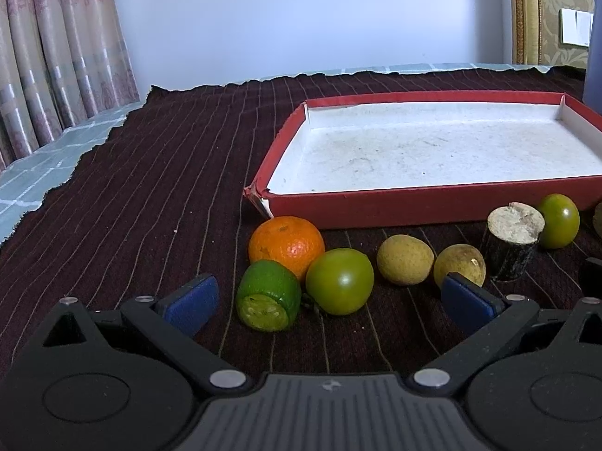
The physical width of the green fruit at pixel (268,295) comes out to three centimetres.
Between the dark striped cloth at pixel (152,209) and the orange fruit at pixel (291,241), the one closer to the camera is the orange fruit.
